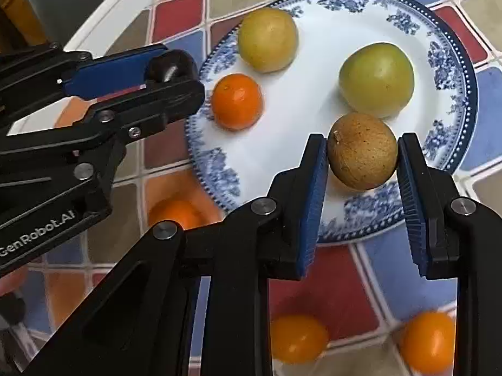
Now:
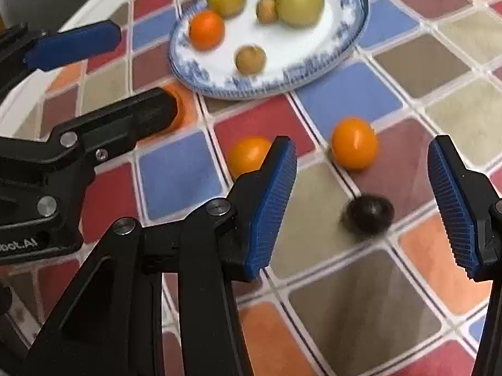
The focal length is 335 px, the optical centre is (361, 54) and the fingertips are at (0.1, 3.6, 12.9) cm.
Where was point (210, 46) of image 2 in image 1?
[242, 127]
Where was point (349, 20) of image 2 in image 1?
[448, 120]
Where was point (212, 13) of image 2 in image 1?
[245, 77]
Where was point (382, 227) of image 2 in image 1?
out of view
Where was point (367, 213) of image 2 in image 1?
out of view
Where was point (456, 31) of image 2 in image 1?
out of view
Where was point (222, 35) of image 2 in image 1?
[259, 109]
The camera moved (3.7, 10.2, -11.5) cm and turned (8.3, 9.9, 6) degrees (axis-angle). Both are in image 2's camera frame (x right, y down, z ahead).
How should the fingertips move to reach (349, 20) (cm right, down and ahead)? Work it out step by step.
In image 1: (448, 120)
Lens distortion: small
Corrected for the turn = (448, 120) rotated by (-8.3, -9.9, -6) degrees = (399, 163)
Shift in y = 163 - 20 = 143 px
Pixels from centre = 163 - 54 = 109 px
Depth = (focal length × move down - pixels from centre × move ahead) / shift = (335 × 10.2 - 109 × (-11.5)) / 143 = (3417 - (-1253.5)) / 143 = 4670.5 / 143 = 32.7 cm
Right of the camera = (x - centre x) × depth / focal length = (349 - 361) × 32.7 / 335 = -1.2 cm
Down from the camera = (y - centre y) × depth / focal length = (20 - 54) × 32.7 / 335 = -3.3 cm
Offset = (right, down, depth) - fingertips = (-1.2, -3.3, 32.7) - (0.1, 3.6, 12.9) = (-1.3, -6.9, 19.8) cm
Between the fingers? no
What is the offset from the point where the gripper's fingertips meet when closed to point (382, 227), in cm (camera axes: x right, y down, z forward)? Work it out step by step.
In image 1: out of view, so can't triangulate
Estimated depth ≈ 17.6 cm
Right of the camera ≈ 1.2 cm
Down from the camera ≈ 10.1 cm
Offset = (right, down, depth) - fingertips = (1.2, 10.1, 17.6) - (0.1, 3.6, 12.9) = (1.1, 6.5, 4.7) cm
Between the fingers? no
